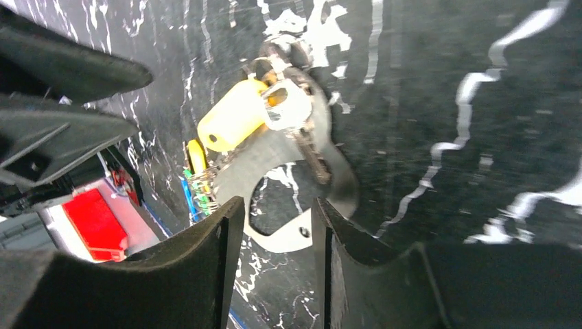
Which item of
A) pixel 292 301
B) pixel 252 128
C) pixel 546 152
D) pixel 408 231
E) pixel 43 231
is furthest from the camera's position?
pixel 43 231

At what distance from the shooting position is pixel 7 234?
225.2cm

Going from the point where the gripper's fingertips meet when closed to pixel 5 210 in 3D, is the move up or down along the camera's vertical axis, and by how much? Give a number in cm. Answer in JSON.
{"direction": "down", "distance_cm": 3.5}

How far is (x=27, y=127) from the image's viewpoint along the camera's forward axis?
16.5cm

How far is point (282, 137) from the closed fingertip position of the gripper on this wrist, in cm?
3.5

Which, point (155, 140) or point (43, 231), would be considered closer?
point (155, 140)

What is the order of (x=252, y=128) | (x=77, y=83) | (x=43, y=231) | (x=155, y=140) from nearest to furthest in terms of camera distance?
(x=252, y=128) → (x=77, y=83) → (x=155, y=140) → (x=43, y=231)

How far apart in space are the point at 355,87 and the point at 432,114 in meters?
0.031

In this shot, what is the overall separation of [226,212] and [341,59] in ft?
0.245

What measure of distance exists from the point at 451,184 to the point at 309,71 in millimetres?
73

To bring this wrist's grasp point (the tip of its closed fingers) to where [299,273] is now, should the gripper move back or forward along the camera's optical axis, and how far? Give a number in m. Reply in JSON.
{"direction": "forward", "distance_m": 0.059}

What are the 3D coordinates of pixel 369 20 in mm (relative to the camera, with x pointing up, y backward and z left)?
(51, -102, -27)

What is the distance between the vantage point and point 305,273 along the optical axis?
20.3cm

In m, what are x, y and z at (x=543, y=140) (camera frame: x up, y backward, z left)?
(0.008, -0.083, -0.071)

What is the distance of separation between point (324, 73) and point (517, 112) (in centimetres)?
6.9

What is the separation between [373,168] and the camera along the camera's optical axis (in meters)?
0.127

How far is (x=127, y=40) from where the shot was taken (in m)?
0.245

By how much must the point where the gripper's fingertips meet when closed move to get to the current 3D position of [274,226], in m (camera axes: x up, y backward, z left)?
(-0.023, -0.055, 0.004)

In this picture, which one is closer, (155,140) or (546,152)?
(546,152)

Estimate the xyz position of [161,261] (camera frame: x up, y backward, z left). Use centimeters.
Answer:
(-2.2, -6.9, 3.0)

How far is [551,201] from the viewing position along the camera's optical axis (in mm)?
87

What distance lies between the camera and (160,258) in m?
0.071

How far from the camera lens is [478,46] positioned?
0.275ft

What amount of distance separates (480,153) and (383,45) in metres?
0.048

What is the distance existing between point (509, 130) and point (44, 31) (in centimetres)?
24.1

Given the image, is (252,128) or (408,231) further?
(252,128)

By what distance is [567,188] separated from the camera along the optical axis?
83 millimetres
